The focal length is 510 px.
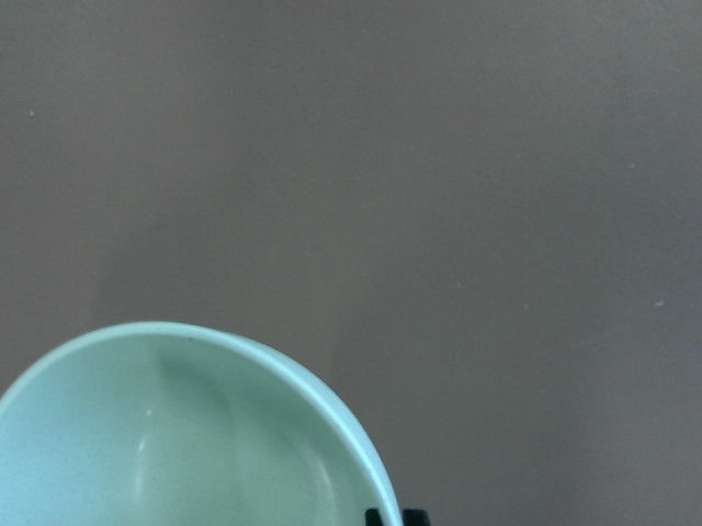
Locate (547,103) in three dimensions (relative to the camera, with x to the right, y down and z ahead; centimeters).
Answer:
(8.5, -6.8, 21.7)

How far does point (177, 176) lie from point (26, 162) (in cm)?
9.5

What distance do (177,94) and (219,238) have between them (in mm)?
79

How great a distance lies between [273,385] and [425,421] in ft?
0.236

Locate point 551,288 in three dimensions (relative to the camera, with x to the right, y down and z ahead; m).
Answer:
(0.084, 0.012, 0.213)

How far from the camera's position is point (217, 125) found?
0.833 ft

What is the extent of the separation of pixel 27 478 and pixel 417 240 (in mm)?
175

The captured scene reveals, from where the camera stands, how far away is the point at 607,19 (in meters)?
0.213

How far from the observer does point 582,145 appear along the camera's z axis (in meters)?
0.213

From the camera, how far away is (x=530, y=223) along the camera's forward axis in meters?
0.217

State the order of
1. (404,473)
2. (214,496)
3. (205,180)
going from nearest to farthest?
(214,496) → (404,473) → (205,180)

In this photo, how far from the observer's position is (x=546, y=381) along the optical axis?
8.33 inches

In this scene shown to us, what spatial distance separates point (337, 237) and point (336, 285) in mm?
23

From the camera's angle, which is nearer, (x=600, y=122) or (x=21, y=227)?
(x=600, y=122)

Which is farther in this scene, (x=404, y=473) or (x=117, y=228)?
(x=117, y=228)

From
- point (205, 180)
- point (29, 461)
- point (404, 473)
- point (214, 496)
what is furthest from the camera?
point (205, 180)

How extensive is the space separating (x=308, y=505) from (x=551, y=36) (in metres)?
0.219

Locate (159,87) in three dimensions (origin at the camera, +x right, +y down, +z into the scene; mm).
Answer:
(-99, -90, 262)

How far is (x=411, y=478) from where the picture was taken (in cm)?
22.2

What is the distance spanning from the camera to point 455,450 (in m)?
0.218

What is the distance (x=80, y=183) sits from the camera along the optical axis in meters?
0.271

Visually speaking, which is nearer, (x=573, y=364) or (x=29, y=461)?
(x=29, y=461)

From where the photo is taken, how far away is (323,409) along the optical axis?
19.4 centimetres
